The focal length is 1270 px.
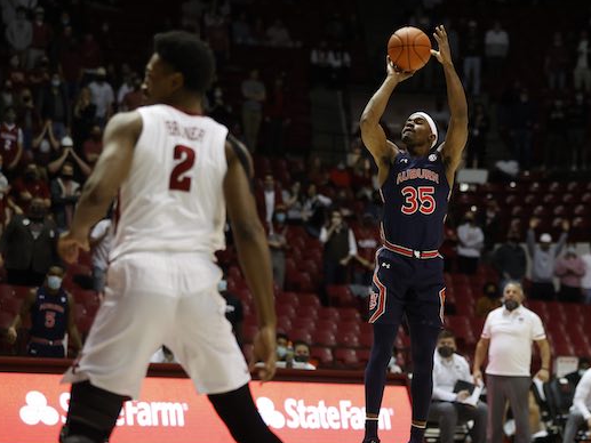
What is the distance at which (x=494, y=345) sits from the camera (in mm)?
13760

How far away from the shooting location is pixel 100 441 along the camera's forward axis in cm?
497

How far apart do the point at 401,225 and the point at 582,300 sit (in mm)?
15477

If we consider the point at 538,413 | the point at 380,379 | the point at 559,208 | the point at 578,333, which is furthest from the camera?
the point at 559,208

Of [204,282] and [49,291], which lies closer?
[204,282]

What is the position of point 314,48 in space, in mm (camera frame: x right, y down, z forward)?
(445, -3961, 28985)

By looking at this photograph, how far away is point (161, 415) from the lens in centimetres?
1139

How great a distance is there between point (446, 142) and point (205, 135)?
3633mm

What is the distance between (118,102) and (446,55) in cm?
1350

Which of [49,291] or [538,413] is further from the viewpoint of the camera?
[538,413]

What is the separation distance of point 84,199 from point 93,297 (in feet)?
37.2

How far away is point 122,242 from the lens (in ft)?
16.5

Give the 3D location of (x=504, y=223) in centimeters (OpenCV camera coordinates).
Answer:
(427, 3, 2578)

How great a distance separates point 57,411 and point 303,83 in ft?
59.5

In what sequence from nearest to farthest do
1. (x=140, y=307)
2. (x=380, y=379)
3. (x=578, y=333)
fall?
(x=140, y=307) → (x=380, y=379) → (x=578, y=333)

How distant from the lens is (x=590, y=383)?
16.3 metres

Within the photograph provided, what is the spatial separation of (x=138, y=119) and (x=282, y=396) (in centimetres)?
737

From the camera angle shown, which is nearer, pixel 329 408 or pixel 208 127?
pixel 208 127

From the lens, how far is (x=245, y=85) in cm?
2492

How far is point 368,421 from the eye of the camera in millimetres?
8237

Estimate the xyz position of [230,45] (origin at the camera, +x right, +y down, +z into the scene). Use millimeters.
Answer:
(-1426, -3865, 27763)

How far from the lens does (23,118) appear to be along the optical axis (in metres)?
19.2

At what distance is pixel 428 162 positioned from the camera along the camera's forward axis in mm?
8498
